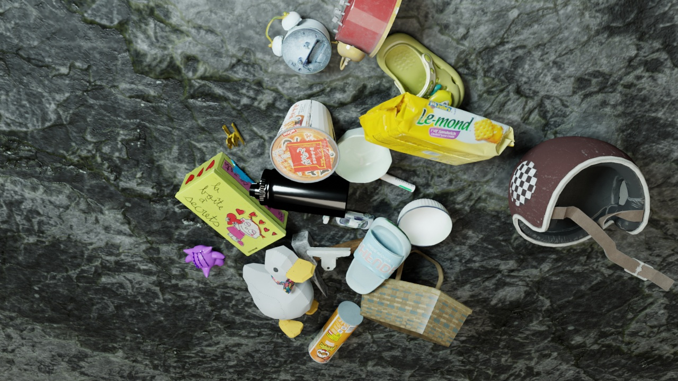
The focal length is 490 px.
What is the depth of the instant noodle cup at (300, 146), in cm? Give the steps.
Opposite edges: (304, 99), (304, 182)
True size across the view: about 15.4 cm
Size in the image = 182 - 99 = 83 px
Distance = focal length * true size / size in the image = 490 * 15.4 / 83 = 90.9 cm
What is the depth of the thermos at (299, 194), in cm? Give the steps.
Opposite edges: (250, 185), (348, 197)
True size across the view: about 20.4 cm
Size in the image = sqrt((348 - 250)^2 + (197 - 185)^2) = 99 px
Distance = focal length * true size / size in the image = 490 * 20.4 / 99 = 101.0 cm
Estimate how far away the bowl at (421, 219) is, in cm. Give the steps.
Opposite edges: (397, 222), (452, 222)
True size across the view: about 12.0 cm
Size in the image = 452 - 397 = 55 px
Distance = focal length * true size / size in the image = 490 * 12.0 / 55 = 106.9 cm
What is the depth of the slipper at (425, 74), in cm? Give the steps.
Opposite edges: (381, 46), (460, 104)
True size across the view: about 17.1 cm
Size in the image = sqrt((460 - 381)^2 + (104 - 46)^2) = 98 px
Distance = focal length * true size / size in the image = 490 * 17.1 / 98 = 85.5 cm
